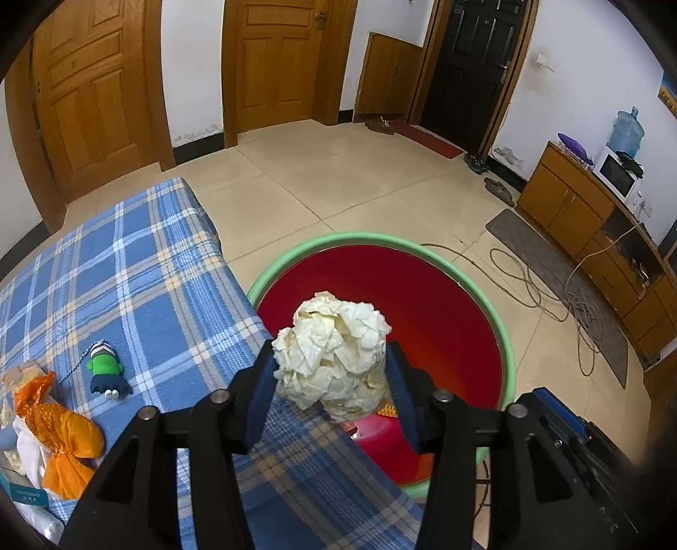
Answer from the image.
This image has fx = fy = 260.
Operator: camera to the surface at (339, 499) distance pls
Robot: 0.108 m
Operator: camera to the surface at (268, 437) distance pls
Robot: 0.126 m
Operator: camera to the blue plaid table at (126, 288) distance pls
Robot: 0.170 m
Operator: camera to the surface at (184, 98) distance pls
Robot: 1.025 m
Operator: camera to the surface at (320, 67) distance pls
Robot: 1.569 m
